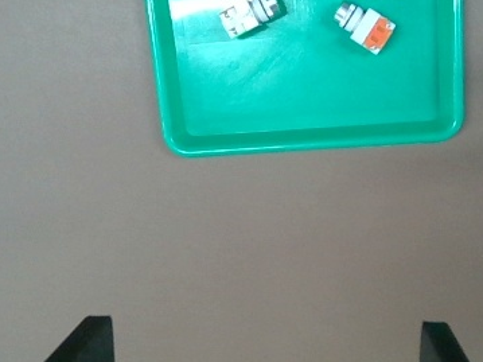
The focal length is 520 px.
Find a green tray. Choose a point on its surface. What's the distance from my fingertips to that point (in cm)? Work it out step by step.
Where the fingertips would meet: pixel (267, 352), depth ~ 16.4 cm
Green tray: pixel (291, 85), depth ~ 59.6 cm
Forward = object depth - fingertip depth = 59.6 - 16.4 = 43.2 cm
Right of the fingertips ~ 0.0 cm
Down from the fingertips ~ -14.2 cm
Straight-line distance = sqrt(forward**2 + right**2 + down**2) = sqrt(43.2**2 + 0.0**2 + (-14.2)**2) = 45.5 cm
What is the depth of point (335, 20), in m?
0.576
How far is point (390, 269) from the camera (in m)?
0.641
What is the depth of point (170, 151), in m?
0.621
